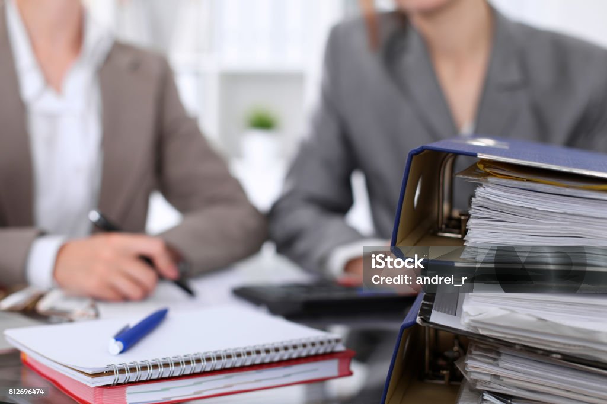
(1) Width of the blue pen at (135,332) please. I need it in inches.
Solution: About 0.5 in
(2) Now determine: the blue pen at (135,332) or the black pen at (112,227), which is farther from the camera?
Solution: The black pen
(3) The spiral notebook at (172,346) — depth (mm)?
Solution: About 606 mm
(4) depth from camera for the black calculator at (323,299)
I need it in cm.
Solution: About 78.1 cm
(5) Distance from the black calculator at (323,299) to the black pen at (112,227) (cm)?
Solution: About 22.5 cm
